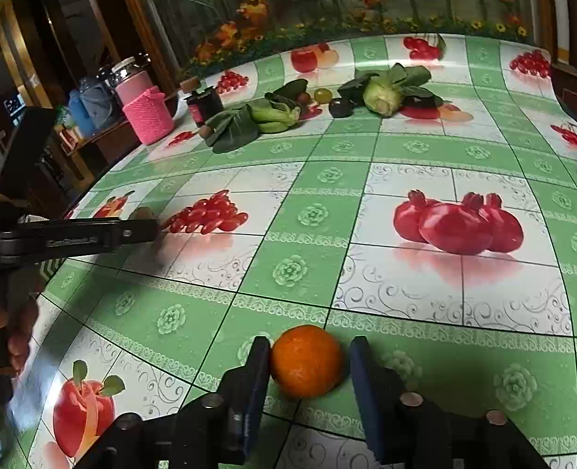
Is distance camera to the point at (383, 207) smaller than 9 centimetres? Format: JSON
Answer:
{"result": false}
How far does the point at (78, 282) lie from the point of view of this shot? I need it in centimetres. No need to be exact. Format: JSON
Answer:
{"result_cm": 24}
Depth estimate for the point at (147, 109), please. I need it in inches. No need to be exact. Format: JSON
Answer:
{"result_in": 18}
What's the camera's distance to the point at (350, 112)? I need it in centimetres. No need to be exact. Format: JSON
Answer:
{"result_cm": 32}
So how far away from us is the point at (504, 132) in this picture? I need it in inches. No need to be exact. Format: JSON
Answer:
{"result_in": 9}
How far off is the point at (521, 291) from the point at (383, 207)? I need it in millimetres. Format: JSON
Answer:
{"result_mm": 106}
